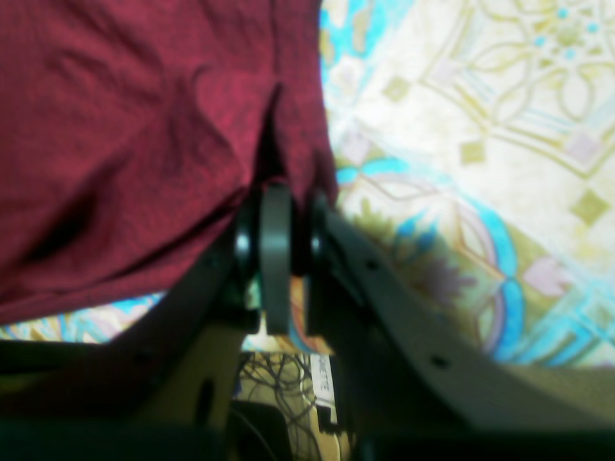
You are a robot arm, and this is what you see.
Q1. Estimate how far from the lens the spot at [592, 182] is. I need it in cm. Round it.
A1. 10 cm

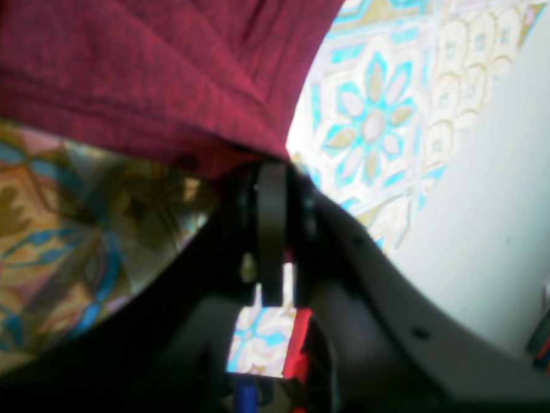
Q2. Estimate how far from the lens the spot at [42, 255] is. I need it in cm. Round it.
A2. 12 cm

